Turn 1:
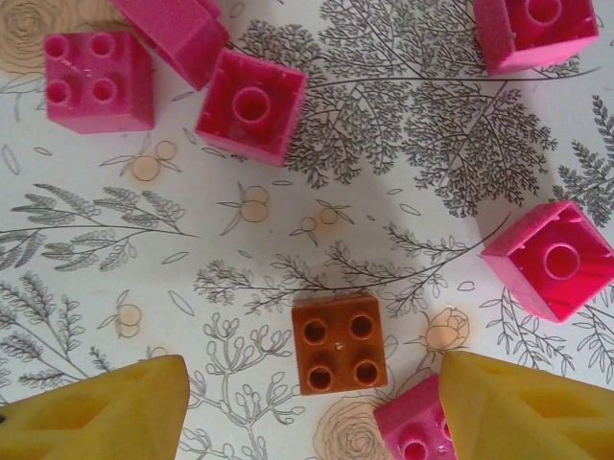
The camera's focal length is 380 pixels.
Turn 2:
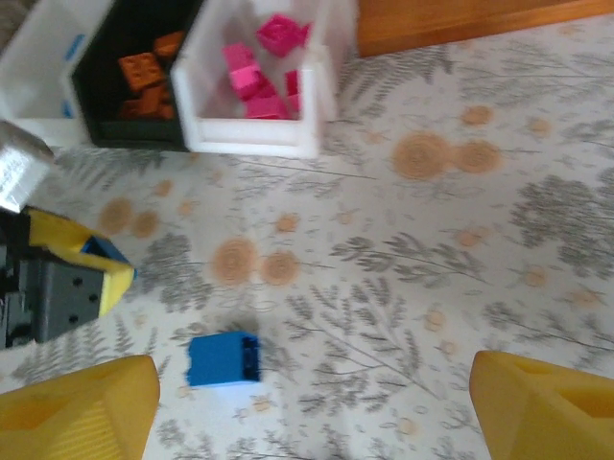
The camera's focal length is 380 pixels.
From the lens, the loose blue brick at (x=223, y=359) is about 9.6 in away.
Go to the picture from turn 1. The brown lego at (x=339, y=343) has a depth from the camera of 5.2 in.
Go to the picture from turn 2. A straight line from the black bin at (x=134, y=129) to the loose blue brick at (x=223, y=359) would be 9.2 in long.
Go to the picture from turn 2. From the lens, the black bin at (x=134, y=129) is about 13.8 in away.
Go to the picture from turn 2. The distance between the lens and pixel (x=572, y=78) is 11.3 in.
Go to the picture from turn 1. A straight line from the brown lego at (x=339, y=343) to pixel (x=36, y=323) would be 4.8 in long.
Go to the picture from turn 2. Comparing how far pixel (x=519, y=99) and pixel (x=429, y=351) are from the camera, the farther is pixel (x=519, y=99).
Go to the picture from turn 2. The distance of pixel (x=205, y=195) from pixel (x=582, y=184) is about 11.7 in.
